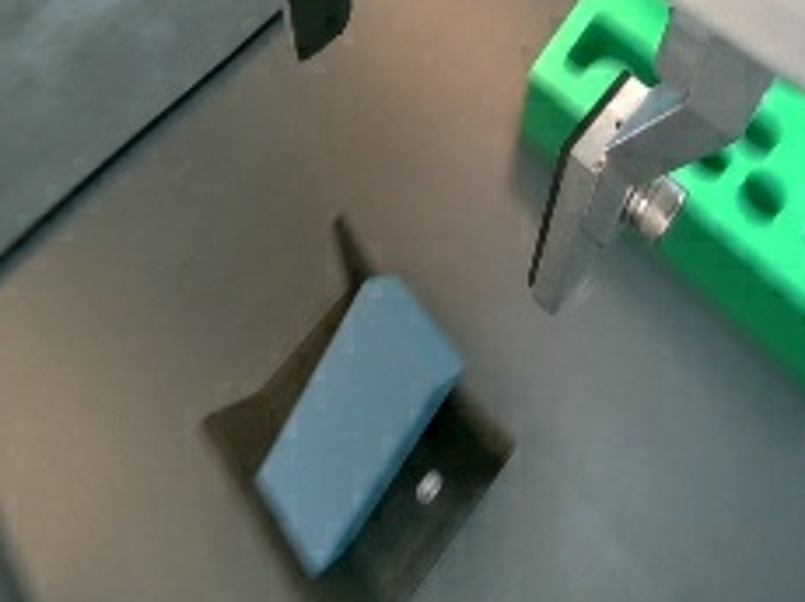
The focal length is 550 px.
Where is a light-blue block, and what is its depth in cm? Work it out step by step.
Position in the image: (390, 369)
Endpoints: (307, 396), (403, 459)
Size in pixels = √((403 - 307)² + (459 - 396)²) = 115 px
True size ≈ 5.2 cm
Distance from the camera = focal length × true size / size in pixels = 550 × 5.2 / 115 = 24.9 cm
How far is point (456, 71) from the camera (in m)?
0.40
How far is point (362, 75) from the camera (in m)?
0.40
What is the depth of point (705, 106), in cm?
8.9
